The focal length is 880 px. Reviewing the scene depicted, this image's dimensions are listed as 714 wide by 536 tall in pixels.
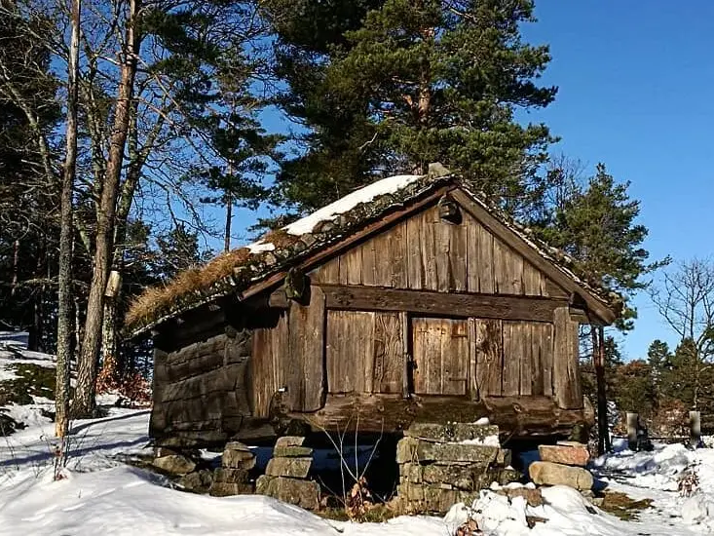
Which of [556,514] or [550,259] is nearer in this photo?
[556,514]

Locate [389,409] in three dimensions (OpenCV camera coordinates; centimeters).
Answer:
(43, 190, 1180)

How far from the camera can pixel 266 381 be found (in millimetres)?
11799

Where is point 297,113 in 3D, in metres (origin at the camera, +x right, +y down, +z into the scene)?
(-1.60, -4.18, 23.99)

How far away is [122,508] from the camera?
30.2 feet

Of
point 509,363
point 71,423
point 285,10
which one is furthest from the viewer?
point 285,10

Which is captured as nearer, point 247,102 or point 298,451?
point 298,451

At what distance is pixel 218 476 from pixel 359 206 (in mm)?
4139

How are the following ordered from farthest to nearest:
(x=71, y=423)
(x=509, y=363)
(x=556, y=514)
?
(x=71, y=423), (x=509, y=363), (x=556, y=514)

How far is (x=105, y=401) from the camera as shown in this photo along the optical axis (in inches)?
962

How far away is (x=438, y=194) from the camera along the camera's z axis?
12.6 meters

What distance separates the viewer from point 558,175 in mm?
31489

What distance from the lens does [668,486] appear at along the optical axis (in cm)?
1582

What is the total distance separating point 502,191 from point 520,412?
35.3 feet

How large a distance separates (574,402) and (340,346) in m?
3.74

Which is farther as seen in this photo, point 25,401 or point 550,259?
point 25,401

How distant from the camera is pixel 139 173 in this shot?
863 inches

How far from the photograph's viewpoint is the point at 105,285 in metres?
21.4

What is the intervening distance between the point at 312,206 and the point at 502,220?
11.8m

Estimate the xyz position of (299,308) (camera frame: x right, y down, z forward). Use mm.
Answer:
(-748, 528, 11577)

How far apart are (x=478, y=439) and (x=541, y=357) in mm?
1820

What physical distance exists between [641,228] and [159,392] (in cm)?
2473

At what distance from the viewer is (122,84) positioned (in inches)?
846
